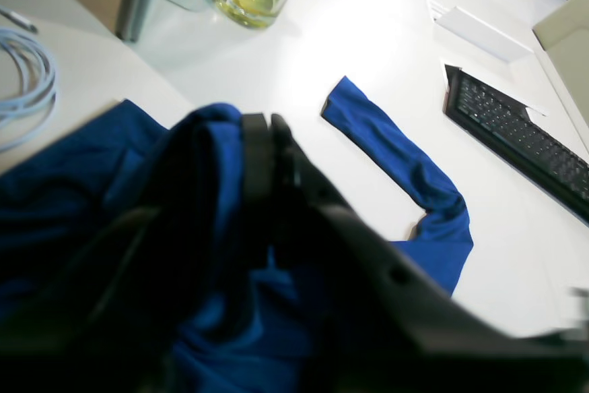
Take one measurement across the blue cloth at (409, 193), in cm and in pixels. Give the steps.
Real span ≈ 28.5 cm
Edges: (335, 87), (462, 268)
Apparent span = √((462 - 335)² + (268 - 87)²) = 221 px
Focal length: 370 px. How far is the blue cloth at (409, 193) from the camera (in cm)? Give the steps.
Depth = focal length × real span / apparent span = 370 × 28.5 / 221 = 47.7 cm
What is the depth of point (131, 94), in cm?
38.5
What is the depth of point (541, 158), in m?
0.646
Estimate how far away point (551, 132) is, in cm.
75.9
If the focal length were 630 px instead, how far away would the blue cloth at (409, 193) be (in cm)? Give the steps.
Depth = focal length × real span / apparent span = 630 × 28.5 / 221 = 81.2 cm
